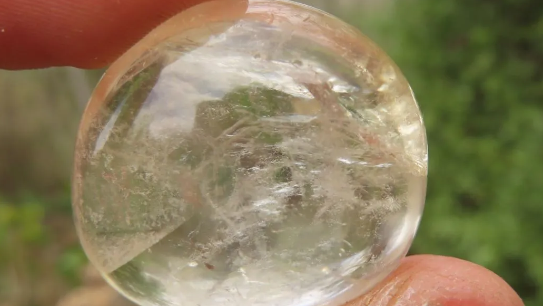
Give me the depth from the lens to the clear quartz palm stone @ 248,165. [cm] 6.8 cm
